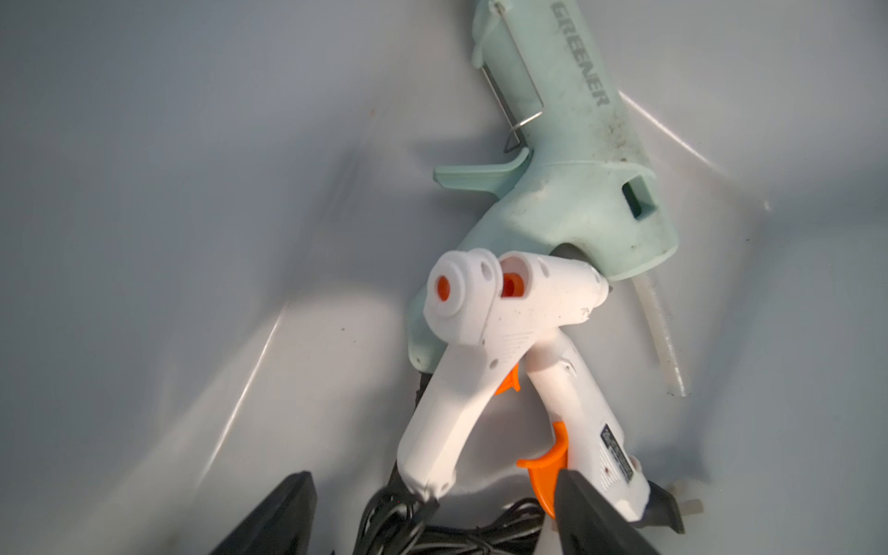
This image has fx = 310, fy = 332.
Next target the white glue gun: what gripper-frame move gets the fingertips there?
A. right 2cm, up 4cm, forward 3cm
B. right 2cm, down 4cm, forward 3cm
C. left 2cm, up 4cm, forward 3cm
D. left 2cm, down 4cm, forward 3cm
A.
